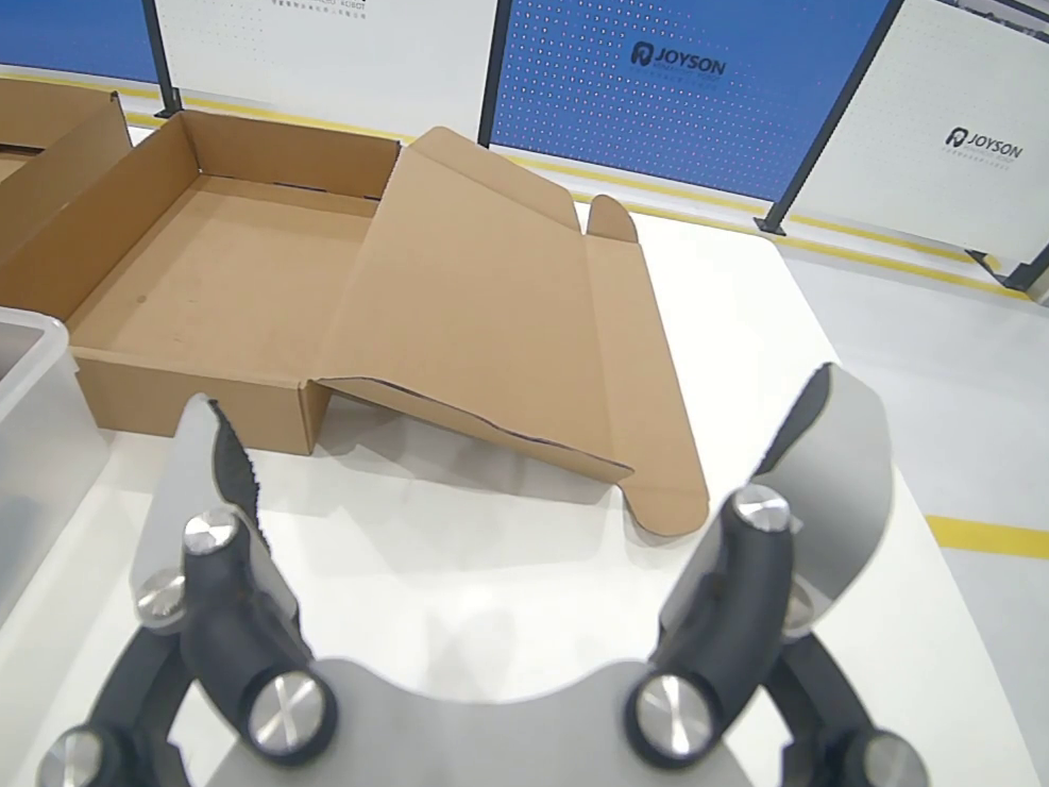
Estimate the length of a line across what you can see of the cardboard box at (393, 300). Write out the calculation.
True span: about 47.8 cm
Edges: (38, 232), (669, 354)
Span in the image = sqrt((669 - 38)^2 + (354 - 232)^2) = 643 px
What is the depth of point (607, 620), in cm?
27.4
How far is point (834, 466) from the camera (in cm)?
8.3
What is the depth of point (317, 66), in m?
2.182
